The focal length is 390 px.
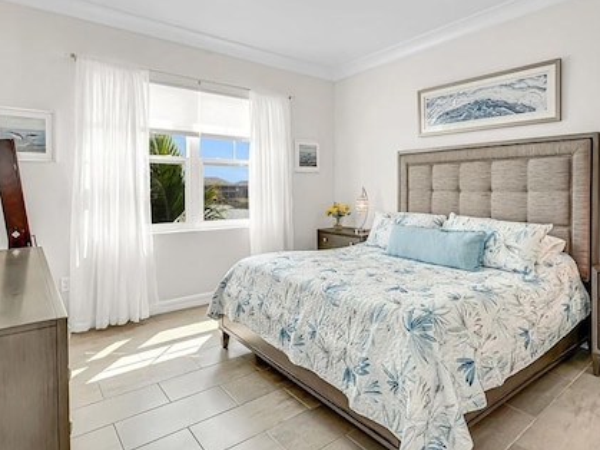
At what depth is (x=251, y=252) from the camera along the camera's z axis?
449cm

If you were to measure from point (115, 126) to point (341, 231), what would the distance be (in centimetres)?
249

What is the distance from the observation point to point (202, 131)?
13.7ft

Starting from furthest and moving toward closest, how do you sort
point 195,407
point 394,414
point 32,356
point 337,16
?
point 337,16 → point 195,407 → point 394,414 → point 32,356

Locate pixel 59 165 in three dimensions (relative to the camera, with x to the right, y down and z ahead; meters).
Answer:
(-1.98, -0.51, 3.46)

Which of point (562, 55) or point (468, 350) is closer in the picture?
point (468, 350)

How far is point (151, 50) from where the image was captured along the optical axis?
3782 mm

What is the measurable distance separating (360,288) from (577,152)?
2.05 m

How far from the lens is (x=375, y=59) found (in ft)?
14.3

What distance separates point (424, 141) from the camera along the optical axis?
3923mm

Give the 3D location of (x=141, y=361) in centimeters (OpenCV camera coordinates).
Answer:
(-113, 98, 300)

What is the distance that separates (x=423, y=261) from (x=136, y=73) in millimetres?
3044

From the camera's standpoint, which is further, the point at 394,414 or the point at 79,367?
the point at 79,367

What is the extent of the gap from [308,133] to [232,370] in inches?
120

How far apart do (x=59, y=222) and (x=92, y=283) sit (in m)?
0.57

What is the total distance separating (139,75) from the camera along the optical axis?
368 cm

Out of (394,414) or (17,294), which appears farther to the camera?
(394,414)

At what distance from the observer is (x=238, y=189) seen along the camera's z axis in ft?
14.8

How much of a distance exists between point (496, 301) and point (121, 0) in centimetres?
365

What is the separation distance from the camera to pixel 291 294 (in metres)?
2.39

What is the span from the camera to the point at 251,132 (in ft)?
14.3

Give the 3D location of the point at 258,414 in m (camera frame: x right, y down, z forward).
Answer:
(-0.21, 1.05, 2.25)

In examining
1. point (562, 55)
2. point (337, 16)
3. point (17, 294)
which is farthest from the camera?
point (337, 16)
